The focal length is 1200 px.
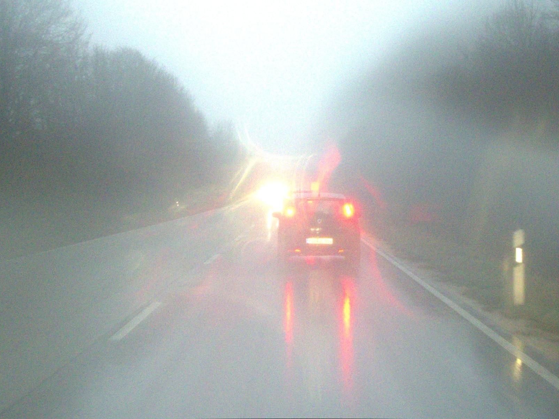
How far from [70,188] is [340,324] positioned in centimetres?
2685

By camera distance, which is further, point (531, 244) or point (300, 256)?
point (300, 256)

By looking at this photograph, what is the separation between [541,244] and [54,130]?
38789 mm

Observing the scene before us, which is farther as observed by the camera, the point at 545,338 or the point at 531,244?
the point at 531,244

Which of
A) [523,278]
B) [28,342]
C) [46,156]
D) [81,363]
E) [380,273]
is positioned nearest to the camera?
[81,363]

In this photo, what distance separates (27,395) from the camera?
8.97 m

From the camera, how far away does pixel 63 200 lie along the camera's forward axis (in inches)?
1933

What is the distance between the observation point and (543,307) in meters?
15.1

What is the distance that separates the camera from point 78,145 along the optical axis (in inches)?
2066

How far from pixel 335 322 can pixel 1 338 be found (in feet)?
37.9

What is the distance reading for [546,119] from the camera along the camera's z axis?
139ft

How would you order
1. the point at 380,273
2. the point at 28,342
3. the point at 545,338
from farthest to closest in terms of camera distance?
the point at 380,273
the point at 545,338
the point at 28,342

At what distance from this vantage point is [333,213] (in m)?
22.9

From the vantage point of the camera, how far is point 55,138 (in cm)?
5242

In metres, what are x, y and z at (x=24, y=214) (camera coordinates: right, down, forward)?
(-8.59, 0.16, 40.37)

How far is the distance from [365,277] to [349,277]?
328 millimetres

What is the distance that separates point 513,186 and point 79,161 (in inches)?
1533

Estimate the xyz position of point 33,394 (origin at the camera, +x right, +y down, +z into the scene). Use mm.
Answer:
(-1844, 1374, 9001)

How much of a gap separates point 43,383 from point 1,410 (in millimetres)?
1108

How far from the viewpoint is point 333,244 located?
2288cm

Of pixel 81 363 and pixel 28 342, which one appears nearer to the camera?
pixel 81 363

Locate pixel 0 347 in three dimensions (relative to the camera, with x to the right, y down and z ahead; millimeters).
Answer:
(-2609, 1285, 11251)

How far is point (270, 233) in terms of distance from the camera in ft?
75.2
